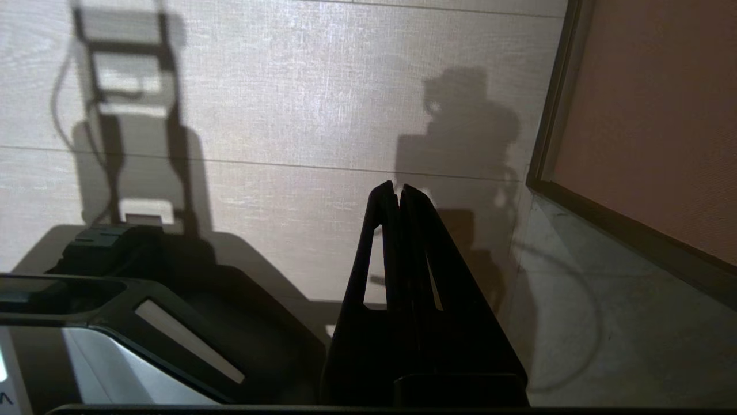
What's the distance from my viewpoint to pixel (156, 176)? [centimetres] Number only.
49.1
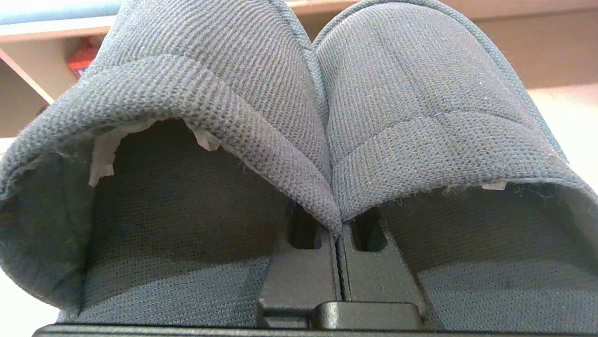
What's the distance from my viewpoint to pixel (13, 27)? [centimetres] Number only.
59.8
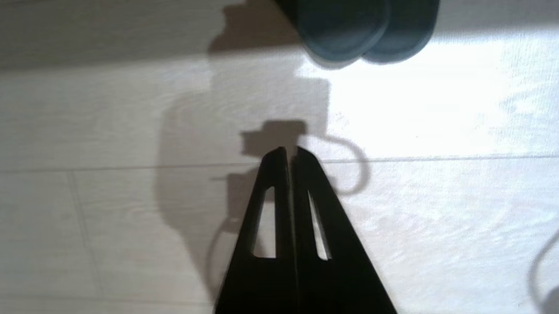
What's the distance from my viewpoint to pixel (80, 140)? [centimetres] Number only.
39.6
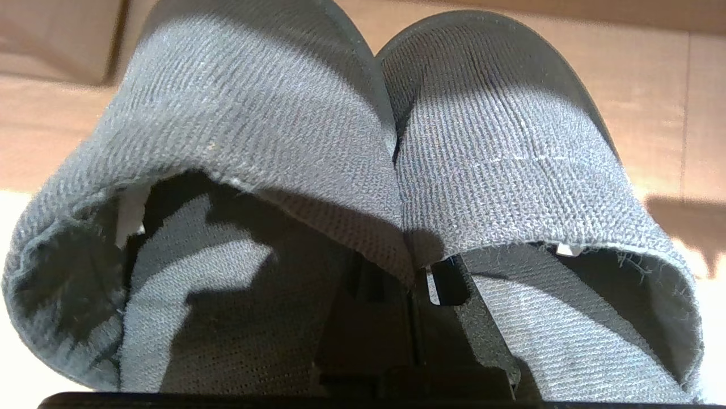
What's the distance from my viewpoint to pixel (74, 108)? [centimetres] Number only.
38.8
